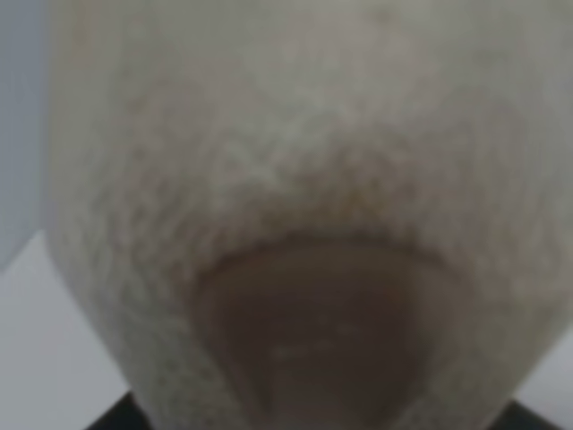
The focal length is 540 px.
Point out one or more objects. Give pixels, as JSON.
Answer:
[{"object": "blurred bottle", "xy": [295, 161]}]

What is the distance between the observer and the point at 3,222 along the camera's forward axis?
0.226 metres
